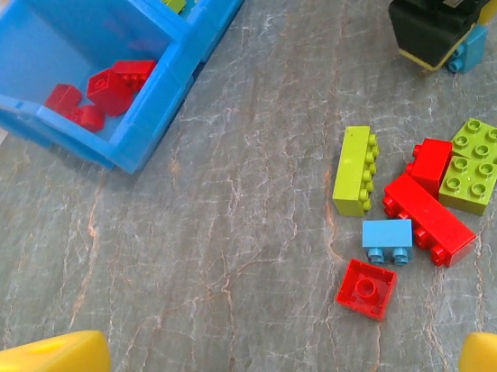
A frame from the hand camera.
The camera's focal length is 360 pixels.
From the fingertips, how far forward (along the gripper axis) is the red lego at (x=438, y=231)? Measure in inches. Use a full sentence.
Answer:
Only counting the approach direction, the red lego at (x=438, y=231) is forward of the fingertip plane by 5.1 in.
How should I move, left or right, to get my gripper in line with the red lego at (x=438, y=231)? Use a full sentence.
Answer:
For alignment with the red lego at (x=438, y=231), the direction of travel is right.
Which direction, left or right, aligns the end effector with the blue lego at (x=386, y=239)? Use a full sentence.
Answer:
Compared with the jaws, the blue lego at (x=386, y=239) is off to the right.
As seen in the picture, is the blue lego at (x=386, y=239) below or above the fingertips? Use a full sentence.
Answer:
In the picture, the blue lego at (x=386, y=239) is above the fingertips.
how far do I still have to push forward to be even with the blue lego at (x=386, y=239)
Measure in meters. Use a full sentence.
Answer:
In the pointing direction, the distance still to close between the jaws and the blue lego at (x=386, y=239) is 0.136 m.
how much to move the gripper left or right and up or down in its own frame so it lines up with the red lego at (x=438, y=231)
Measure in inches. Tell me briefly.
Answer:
Go 3.9 in to the right and 1.4 in down.
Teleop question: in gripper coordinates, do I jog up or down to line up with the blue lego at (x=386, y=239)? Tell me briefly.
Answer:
Shift down.
